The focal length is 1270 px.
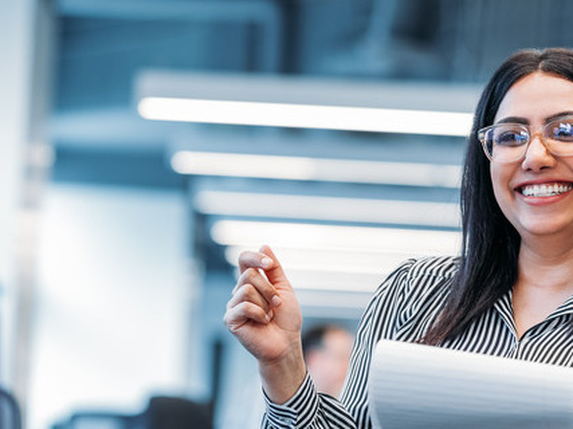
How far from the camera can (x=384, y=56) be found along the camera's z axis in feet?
31.6

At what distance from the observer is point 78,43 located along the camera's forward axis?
12.2 m

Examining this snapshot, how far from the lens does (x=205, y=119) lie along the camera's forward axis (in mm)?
6214

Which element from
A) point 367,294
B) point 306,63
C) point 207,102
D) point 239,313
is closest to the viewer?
point 239,313

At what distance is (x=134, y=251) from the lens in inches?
507

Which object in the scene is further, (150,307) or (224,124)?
(150,307)

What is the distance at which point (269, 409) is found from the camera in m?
1.93

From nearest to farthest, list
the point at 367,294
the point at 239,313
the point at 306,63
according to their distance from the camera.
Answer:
1. the point at 239,313
2. the point at 306,63
3. the point at 367,294

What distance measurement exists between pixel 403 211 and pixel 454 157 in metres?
2.37

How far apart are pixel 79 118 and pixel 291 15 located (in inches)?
103

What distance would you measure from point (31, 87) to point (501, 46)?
175 inches

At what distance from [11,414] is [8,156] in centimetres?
327

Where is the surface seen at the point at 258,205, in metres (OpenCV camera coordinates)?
(-0.20, -0.06, 9.21)

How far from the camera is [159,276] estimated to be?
12782mm

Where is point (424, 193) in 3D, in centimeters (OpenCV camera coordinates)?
(99, -15, 904)

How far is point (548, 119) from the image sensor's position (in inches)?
75.6

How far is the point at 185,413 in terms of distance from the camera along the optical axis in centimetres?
367

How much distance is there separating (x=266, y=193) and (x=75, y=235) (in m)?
4.68

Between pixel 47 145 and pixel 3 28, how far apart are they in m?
0.82

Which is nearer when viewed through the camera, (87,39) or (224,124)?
(224,124)

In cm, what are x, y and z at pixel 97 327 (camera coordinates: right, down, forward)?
(-187, 112, 1254)

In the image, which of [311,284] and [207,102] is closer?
[207,102]

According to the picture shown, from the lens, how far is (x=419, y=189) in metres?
9.01
